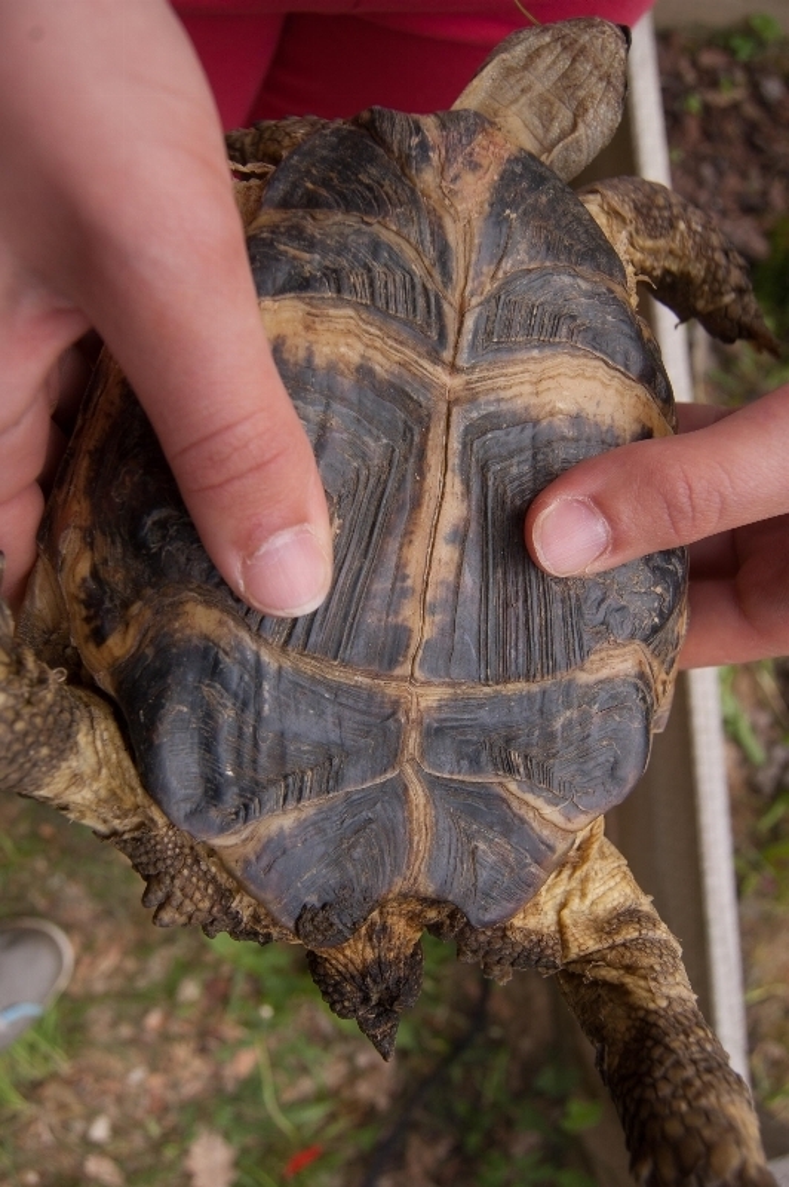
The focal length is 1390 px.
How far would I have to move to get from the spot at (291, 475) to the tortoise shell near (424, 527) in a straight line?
The distance from the spot at (291, 475) to the tortoise shell near (424, 527) is 3.3 cm.
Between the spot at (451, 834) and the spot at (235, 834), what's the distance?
A string stretched from the spot at (451, 834) to the spot at (235, 834) would measure 4.0 cm.
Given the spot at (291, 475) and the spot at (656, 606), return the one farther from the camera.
Given the spot at (291, 475) and the spot at (656, 606), the farther one from the lens is the spot at (656, 606).
